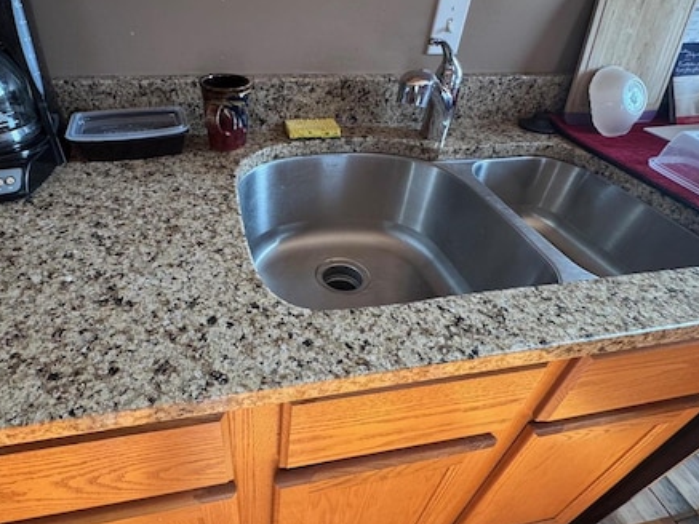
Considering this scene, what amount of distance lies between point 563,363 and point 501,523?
583 mm

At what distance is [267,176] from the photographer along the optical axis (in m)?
0.92

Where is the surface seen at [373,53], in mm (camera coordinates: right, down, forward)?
(47, -460, 971)

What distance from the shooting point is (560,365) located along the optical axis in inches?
26.6

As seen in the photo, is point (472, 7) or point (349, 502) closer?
point (349, 502)

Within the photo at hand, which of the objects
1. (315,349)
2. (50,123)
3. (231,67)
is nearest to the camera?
(315,349)

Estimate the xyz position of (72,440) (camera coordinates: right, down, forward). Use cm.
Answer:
(-30, 19, 46)

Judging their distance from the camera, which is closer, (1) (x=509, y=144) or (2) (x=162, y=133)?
(2) (x=162, y=133)

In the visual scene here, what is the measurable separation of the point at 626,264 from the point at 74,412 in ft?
3.44

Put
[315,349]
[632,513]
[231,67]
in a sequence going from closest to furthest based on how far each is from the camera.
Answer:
[315,349], [231,67], [632,513]

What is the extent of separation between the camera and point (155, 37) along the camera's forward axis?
814 mm

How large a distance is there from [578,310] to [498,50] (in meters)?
0.71

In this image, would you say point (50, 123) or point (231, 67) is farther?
point (231, 67)

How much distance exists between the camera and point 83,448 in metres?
0.47

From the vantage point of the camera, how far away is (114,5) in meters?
0.76

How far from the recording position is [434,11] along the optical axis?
0.95 meters

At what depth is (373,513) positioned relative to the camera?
82 cm

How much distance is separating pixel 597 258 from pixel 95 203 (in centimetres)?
103

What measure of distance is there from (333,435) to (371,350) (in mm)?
167

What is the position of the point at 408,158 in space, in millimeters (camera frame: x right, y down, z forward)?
(124, -230, 999)

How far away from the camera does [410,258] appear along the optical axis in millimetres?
1046

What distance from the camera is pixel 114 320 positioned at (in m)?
0.50

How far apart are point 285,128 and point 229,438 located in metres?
0.66
